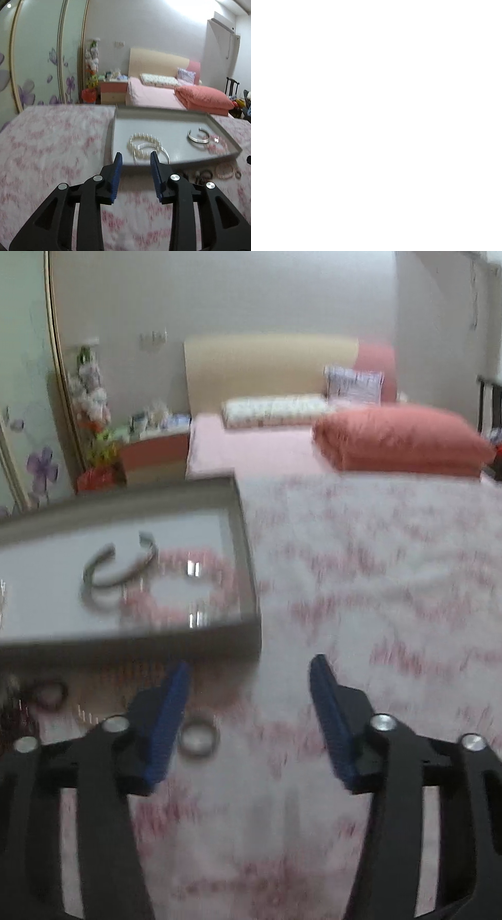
camera range to the pink-and-white patterned cloth at (49, 145) (centimetres): 23.2
excess range of the spot at (107, 55) relative to the grey tray at (175, 117) (centimetres): 152.2
shallower of the silver open cuff at (197, 138) and the spot at (93, 181): spot at (93, 181)
point-to-point distance the silver open cuff at (197, 138)–the pink-and-white patterned cloth at (49, 145) (centimetres): 37.5
the spot at (180, 66) range from camera (centimetres): 191.6
the spot at (97, 58) z-depth (centimetres): 175.9
more distant: the spot at (195, 100) or the spot at (121, 43): spot at (121, 43)
the spot at (223, 115) camera distance (centimetres): 111.9
